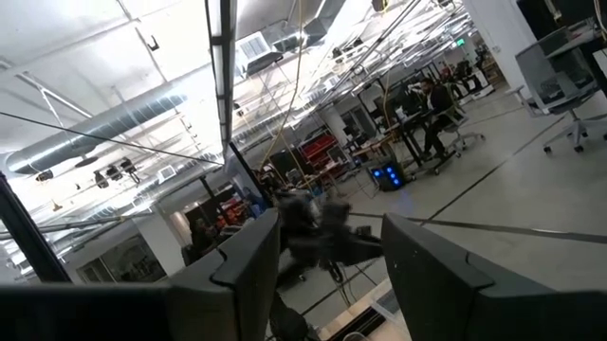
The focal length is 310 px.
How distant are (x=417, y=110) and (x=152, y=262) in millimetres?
4714

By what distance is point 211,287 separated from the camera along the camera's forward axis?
0.057 metres

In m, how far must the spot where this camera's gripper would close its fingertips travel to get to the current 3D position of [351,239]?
0.492

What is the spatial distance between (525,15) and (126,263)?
6548 millimetres

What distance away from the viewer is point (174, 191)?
4.977 m

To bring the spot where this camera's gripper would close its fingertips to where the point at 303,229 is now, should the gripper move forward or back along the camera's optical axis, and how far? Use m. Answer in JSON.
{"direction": "forward", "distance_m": 0.496}

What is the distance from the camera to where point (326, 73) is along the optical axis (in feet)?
16.776

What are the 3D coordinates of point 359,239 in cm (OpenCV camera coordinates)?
(11.1, 13.3, 61.1)

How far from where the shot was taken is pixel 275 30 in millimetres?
3757

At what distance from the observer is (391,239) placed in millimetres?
98

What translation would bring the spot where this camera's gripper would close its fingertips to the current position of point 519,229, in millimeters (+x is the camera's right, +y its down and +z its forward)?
(1691, 438, 2304)

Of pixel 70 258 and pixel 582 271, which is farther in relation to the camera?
pixel 70 258

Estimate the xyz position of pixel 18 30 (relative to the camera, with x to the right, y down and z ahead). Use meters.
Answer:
(-2.133, -1.057, 2.293)

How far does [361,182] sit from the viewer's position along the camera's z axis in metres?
5.382

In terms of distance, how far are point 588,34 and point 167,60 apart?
401.9cm

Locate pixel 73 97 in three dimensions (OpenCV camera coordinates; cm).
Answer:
(-239.5, -78.0, 317.5)

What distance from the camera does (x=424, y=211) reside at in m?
3.654

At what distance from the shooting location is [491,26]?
402.3 centimetres

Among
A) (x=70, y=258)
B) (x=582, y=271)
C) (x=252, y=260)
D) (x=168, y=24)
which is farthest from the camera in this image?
(x=70, y=258)

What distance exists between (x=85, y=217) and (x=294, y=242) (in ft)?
16.317

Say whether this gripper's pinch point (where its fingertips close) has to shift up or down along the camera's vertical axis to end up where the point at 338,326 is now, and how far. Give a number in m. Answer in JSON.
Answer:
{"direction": "down", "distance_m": 0.443}

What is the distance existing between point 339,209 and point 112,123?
3.663 meters

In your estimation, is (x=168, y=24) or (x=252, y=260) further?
(x=168, y=24)

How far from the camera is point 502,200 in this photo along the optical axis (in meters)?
2.953

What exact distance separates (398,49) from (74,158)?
487.3cm

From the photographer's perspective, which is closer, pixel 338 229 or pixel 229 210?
pixel 338 229

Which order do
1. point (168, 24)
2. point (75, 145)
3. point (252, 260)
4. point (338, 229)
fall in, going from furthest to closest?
point (75, 145) > point (168, 24) > point (338, 229) > point (252, 260)
